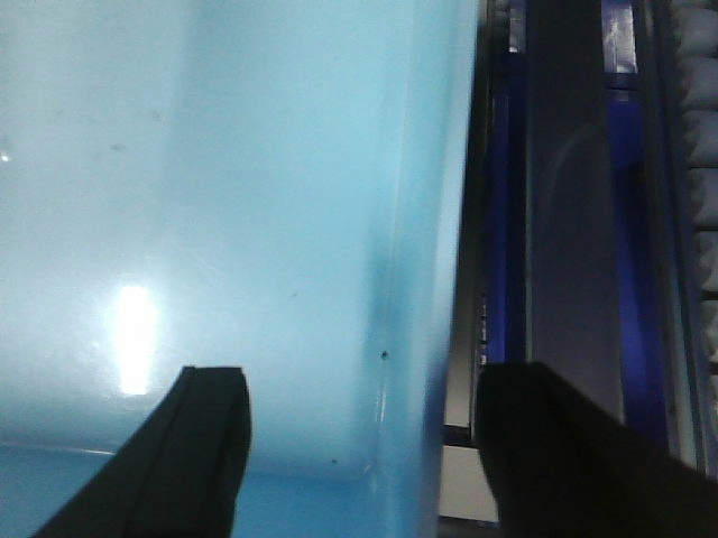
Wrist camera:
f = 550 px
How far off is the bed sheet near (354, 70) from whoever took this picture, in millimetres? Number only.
Not in frame
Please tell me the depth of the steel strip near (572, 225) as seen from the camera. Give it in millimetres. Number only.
260
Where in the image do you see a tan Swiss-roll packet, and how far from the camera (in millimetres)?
Can't see any tan Swiss-roll packet
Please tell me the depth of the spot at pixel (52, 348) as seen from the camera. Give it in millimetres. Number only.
210
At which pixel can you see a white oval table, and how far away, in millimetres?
White oval table not found
